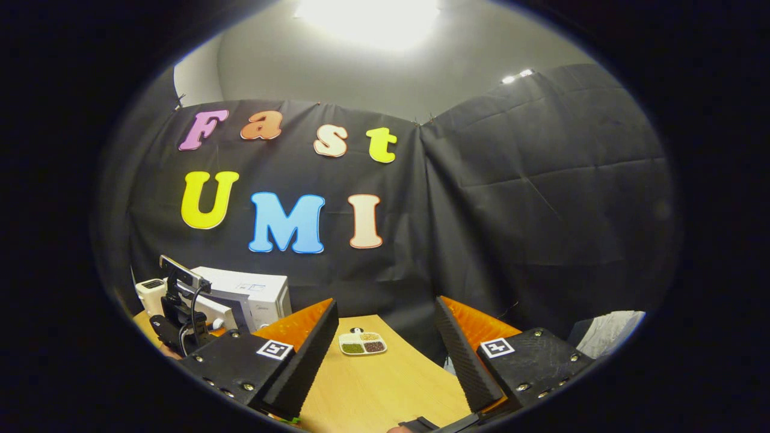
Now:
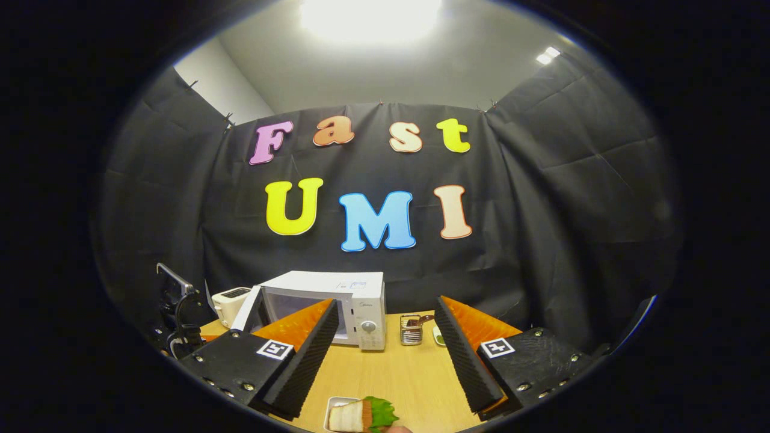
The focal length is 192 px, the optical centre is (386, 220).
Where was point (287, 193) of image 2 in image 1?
[204, 185]
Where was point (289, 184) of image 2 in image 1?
[207, 175]
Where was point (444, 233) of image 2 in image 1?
[353, 242]
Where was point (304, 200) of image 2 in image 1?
[217, 193]
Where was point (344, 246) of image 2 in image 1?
[251, 246]
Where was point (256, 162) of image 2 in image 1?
[184, 148]
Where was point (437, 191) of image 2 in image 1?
[351, 199]
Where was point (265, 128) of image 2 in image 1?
[204, 114]
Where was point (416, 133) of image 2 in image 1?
[343, 138]
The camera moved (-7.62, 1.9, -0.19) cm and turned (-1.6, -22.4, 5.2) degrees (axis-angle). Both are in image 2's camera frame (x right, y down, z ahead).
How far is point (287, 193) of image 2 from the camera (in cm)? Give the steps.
In image 1: (204, 185)
Lens distortion: too large to triangulate
Depth: about 88.0 cm
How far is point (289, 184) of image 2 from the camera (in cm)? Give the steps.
In image 1: (207, 175)
Lens distortion: too large to triangulate
Depth: about 88.5 cm
